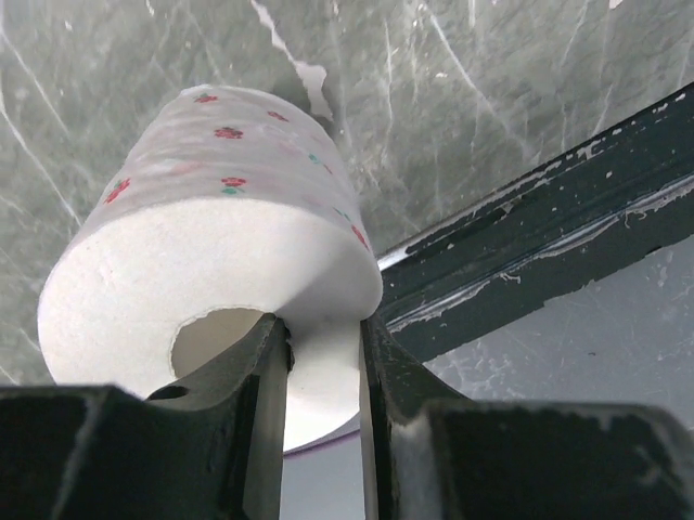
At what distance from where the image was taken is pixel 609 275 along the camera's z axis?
1.103 feet

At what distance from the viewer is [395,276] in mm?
332

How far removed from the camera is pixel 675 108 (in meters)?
0.27

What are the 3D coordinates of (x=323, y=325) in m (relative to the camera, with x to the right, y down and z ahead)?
(-0.007, 0.019, 0.129)

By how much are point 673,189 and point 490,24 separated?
181 millimetres

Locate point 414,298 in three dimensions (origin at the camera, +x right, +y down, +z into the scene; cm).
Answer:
(5.6, 2.9, 34.3)

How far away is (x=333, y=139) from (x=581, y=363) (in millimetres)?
309

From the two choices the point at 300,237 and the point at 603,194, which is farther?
the point at 603,194

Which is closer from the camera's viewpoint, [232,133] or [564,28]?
[232,133]

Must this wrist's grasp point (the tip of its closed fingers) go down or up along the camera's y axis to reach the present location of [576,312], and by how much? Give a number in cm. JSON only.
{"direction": "down", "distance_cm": 2.3}

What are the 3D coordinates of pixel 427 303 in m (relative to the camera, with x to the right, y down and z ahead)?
(0.067, 0.033, 0.345)

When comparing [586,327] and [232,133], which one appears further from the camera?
[586,327]

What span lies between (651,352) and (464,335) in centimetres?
18.4

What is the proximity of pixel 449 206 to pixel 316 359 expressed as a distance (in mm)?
198

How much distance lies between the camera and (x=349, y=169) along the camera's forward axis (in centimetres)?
28.4

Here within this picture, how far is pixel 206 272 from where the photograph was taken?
0.11 meters

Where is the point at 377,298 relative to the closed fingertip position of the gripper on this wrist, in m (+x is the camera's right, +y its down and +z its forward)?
(0.008, -0.008, -0.020)

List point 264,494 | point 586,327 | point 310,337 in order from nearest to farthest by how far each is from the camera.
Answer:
point 264,494, point 310,337, point 586,327

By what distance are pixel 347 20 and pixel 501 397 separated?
0.35 metres

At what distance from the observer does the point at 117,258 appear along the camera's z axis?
0.337 feet

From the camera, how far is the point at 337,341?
13.4cm

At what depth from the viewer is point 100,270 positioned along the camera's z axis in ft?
0.34

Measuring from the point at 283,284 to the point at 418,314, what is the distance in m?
0.25

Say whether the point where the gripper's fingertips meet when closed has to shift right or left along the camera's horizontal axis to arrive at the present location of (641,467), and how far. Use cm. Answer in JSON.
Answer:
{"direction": "right", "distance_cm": 1.9}

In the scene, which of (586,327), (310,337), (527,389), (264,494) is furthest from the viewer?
(527,389)

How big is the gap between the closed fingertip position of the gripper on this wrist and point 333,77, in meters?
0.17

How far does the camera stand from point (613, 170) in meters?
0.29
